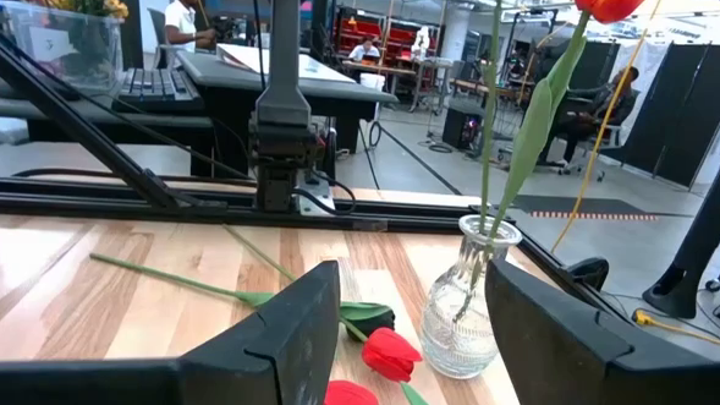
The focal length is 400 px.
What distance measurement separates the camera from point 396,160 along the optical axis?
426.7 cm

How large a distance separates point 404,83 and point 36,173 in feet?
18.291

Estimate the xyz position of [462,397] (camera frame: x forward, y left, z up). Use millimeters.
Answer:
(320, -85, -162)

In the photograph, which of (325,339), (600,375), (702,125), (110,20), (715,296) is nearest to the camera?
(600,375)

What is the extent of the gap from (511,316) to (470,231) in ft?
0.725

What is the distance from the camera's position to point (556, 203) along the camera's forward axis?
12.043 ft

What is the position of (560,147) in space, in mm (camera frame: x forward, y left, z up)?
(5018, -2605, 715)

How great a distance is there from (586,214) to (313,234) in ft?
12.040

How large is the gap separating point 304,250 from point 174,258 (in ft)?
0.498

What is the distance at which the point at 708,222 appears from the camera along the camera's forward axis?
207.8 centimetres

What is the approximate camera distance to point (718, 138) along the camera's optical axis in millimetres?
4426

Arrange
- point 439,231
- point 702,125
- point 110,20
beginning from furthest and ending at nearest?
1. point 702,125
2. point 110,20
3. point 439,231

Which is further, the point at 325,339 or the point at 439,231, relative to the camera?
the point at 439,231

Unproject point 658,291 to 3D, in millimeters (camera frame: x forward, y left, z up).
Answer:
(2328, -1843, -551)

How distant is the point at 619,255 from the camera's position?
2.801 meters

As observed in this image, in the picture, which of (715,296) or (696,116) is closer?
(715,296)

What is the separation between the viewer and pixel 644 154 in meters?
5.021

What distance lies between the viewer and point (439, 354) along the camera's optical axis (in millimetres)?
330

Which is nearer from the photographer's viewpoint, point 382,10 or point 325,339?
point 325,339

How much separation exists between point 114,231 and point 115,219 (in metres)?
0.035

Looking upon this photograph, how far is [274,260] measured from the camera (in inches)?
18.94

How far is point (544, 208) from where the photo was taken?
3.506 metres

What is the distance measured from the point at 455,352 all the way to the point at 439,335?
2.0 cm
